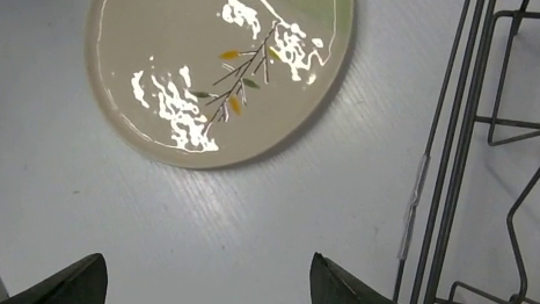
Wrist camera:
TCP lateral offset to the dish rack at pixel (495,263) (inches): right: 6.8
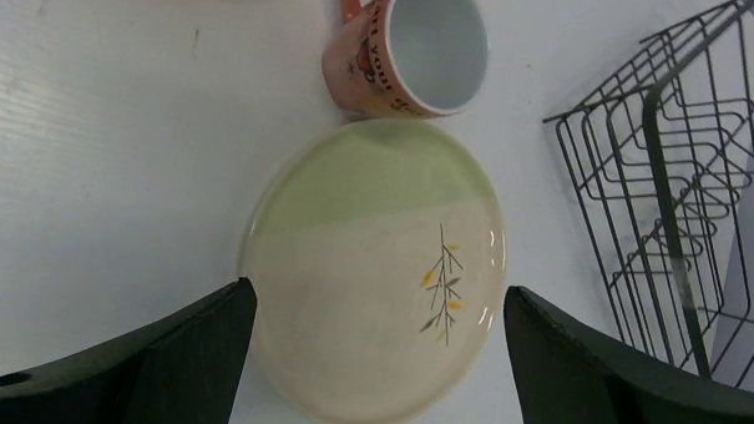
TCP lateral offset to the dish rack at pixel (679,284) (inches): right: 8.5
